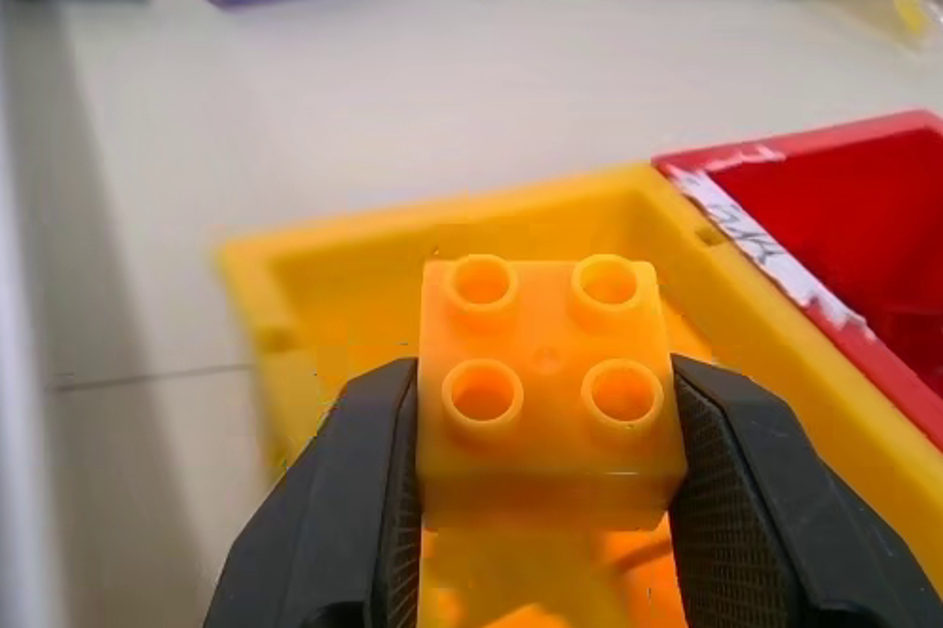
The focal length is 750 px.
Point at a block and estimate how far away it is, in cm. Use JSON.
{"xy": [547, 405], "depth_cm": 9.1}
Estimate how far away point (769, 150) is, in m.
0.219
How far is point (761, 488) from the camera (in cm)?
6.9
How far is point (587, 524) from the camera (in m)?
0.094
